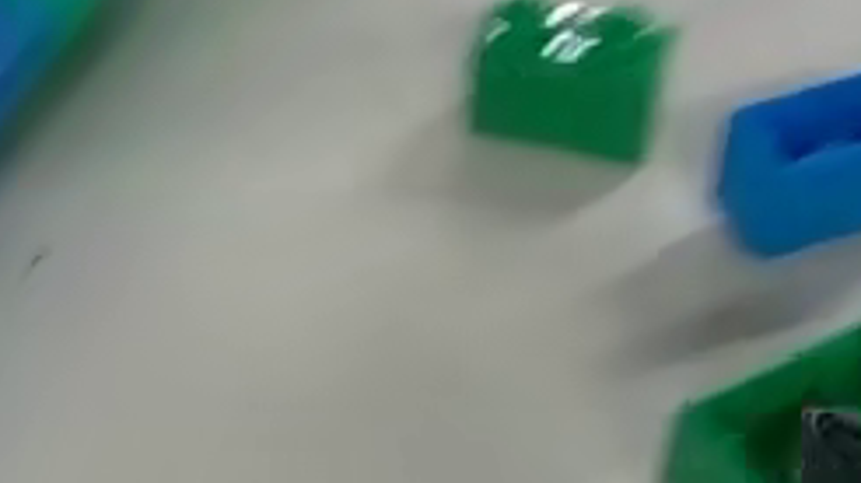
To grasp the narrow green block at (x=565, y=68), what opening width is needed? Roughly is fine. Around 0.03 meters across.
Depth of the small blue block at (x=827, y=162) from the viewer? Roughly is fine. The camera is 0.20 meters from the small blue block at (x=827, y=162).
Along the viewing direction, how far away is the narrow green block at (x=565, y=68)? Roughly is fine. The narrow green block at (x=565, y=68) sits about 0.23 meters away.
